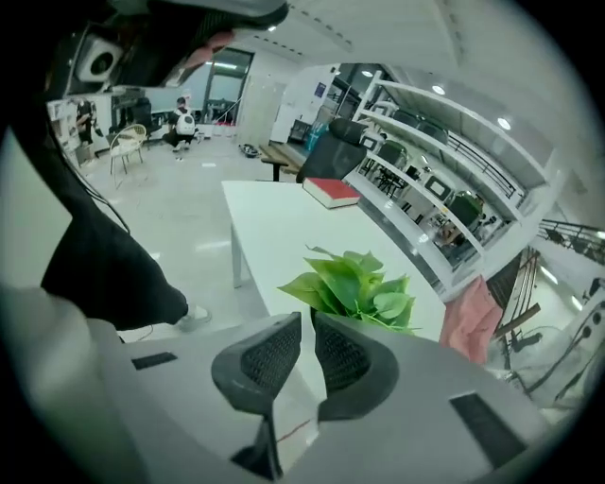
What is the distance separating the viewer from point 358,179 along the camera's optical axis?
1.863 meters

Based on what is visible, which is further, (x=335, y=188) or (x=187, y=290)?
(x=187, y=290)

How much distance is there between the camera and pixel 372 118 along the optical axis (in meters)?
1.285

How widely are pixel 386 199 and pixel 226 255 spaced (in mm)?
1941

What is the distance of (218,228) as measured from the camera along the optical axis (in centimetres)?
125.0

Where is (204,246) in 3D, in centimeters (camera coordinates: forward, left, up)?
(107.6, 85.1, -3.1)

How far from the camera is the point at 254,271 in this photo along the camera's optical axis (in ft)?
0.877

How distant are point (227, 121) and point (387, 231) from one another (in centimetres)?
456.9

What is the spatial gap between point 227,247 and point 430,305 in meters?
1.375

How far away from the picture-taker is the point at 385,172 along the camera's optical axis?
136.75 inches

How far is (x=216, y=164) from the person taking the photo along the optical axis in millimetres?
2111

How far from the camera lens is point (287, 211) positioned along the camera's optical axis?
44.9 cm

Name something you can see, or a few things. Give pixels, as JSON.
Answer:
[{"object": "plant", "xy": [359, 285]}]

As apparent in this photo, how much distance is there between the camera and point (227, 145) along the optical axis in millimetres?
2976

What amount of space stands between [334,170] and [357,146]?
244 millimetres

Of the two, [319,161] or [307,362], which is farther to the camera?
[319,161]

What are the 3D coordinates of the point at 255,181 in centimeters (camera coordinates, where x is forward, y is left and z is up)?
(51.3, 18.8, 23.5)
